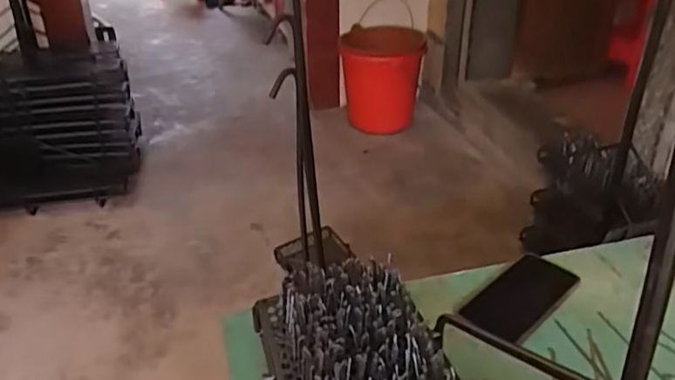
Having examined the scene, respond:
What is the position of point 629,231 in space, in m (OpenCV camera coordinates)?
(0.402, 0.057, 0.820)

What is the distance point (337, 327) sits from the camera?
485 millimetres

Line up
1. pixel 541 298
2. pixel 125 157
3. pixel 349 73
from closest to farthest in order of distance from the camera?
pixel 541 298
pixel 125 157
pixel 349 73

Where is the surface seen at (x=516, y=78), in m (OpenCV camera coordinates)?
(0.787, -0.492, 2.614)

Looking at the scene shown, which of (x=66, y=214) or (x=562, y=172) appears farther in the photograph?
(x=66, y=214)

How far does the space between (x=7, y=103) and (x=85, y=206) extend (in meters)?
0.43

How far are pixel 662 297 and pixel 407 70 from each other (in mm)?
2298

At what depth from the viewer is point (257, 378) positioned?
0.60 m

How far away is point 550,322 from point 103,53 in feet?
6.88

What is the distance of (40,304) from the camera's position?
1.67 meters

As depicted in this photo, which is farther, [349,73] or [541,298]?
[349,73]

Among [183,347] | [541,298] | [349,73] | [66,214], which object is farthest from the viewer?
[349,73]

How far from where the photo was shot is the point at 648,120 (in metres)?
1.48

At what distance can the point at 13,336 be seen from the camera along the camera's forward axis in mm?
1621

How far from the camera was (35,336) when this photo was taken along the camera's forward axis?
1.61 m

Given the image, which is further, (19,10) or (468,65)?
(468,65)

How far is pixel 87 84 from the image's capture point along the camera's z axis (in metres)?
1.98

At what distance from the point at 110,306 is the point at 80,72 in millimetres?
826

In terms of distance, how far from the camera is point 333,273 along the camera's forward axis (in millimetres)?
542

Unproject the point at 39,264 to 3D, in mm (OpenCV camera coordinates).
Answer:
(-946, 237, 1890)

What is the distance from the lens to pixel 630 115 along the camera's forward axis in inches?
53.64

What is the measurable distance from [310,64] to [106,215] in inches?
39.81

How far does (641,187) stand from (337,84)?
1.52 metres
